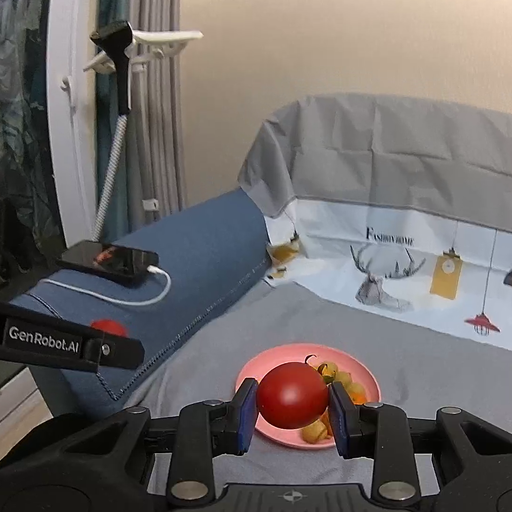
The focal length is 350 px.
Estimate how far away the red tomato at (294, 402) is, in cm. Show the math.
Real span ≈ 2.6 cm
Endpoints: (275, 367), (307, 424)
Apparent span = √((307 − 275)² + (424 − 367)²) = 65 px
Distance from the camera = focal length × real span / apparent span = 350 × 2.6 / 65 = 14.0 cm
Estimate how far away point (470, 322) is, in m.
0.662
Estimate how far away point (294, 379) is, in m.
0.134
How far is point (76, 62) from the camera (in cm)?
78.2
